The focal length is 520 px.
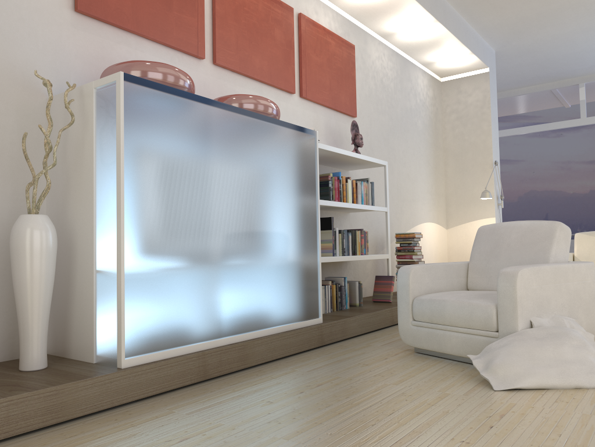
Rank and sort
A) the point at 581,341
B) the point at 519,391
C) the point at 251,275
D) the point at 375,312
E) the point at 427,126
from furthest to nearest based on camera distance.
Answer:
1. the point at 427,126
2. the point at 375,312
3. the point at 251,275
4. the point at 581,341
5. the point at 519,391

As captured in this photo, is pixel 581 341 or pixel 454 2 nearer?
pixel 581 341

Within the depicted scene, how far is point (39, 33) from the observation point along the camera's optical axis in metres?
2.83

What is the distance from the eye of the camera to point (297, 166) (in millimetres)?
3566

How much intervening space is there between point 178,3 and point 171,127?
1.40 meters

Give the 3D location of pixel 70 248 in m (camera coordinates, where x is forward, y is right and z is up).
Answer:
(2.66, -1.18, -0.13)

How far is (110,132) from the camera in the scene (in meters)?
2.49

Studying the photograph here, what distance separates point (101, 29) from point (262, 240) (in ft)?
5.30

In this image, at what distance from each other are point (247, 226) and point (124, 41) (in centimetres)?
143

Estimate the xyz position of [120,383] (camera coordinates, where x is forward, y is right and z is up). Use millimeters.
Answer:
(2335, -802, -723)

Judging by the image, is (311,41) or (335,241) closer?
(335,241)

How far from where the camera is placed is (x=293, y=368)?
9.95 ft

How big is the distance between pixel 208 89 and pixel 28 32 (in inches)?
52.4

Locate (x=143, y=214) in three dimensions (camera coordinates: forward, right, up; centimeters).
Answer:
(252, -75, 4)

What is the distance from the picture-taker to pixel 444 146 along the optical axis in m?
7.74

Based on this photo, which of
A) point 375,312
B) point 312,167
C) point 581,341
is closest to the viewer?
point 581,341

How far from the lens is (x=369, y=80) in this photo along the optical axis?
19.4ft

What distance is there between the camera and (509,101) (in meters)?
10.1

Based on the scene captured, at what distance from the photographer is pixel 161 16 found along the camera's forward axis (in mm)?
3482

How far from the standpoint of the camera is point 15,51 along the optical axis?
2727 mm

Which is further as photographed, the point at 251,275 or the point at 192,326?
the point at 251,275

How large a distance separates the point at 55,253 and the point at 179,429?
1057 millimetres

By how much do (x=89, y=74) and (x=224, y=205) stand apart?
1136 mm
